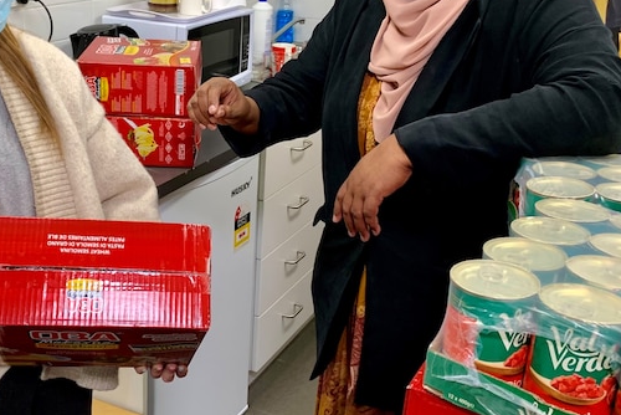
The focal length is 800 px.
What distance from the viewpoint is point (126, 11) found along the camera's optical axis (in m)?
2.34

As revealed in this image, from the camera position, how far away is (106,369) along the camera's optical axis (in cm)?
127

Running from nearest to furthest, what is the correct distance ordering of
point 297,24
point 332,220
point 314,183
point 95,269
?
point 95,269 → point 332,220 → point 314,183 → point 297,24

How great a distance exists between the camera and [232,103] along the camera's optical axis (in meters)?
1.48

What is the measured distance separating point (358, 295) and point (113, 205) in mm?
461

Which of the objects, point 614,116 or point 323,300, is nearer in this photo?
point 614,116

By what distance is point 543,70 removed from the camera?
1.21 meters

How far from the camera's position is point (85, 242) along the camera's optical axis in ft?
3.40

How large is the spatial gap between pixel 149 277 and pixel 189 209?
993 mm

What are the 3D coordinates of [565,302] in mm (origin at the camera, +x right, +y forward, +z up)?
(238, 775, -89)

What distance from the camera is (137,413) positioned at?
194 cm

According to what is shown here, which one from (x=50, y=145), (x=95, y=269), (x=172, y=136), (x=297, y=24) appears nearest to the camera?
(x=95, y=269)

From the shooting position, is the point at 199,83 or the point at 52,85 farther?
the point at 199,83

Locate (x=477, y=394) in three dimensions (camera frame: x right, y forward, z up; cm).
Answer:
(16, 79, -18)

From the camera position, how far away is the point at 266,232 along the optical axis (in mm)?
2511

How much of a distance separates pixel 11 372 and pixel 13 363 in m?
0.06

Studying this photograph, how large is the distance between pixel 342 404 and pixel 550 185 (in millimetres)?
693

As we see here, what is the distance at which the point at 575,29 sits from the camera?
3.94 feet

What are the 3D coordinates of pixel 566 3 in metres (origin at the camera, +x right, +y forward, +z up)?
(0.39, 1.24, 0.31)

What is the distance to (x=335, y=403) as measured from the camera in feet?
5.09

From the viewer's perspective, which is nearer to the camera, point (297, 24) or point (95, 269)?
point (95, 269)

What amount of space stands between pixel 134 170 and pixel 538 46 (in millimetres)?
681

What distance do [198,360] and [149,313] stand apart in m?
1.27
